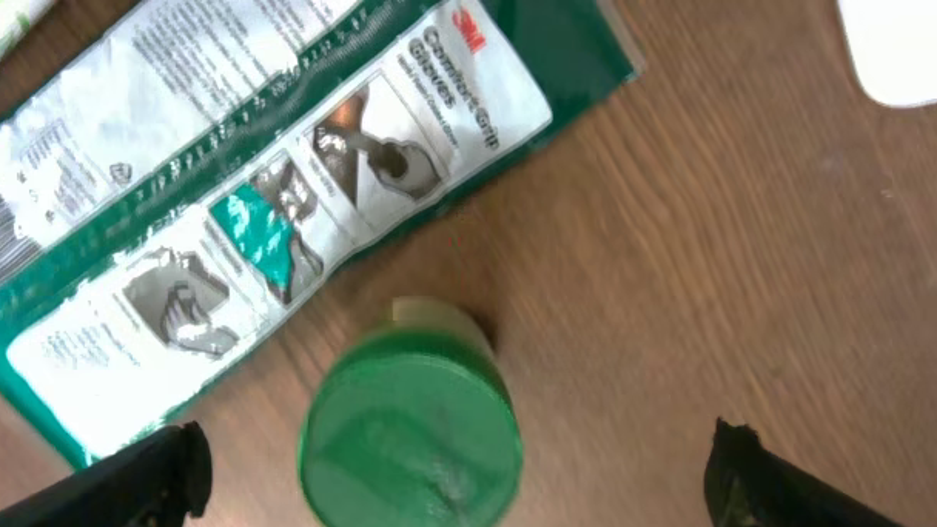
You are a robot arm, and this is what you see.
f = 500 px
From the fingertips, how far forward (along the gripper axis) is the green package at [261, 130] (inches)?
Looks like 5 in.
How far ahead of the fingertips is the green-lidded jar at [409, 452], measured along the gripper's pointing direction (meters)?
I'd say 0.04 m.
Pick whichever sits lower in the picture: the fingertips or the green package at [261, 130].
In the picture, the fingertips appear lower than the green package at [261, 130].
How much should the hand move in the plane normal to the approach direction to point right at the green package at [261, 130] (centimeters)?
Move 7 cm to the left and 4 cm up.
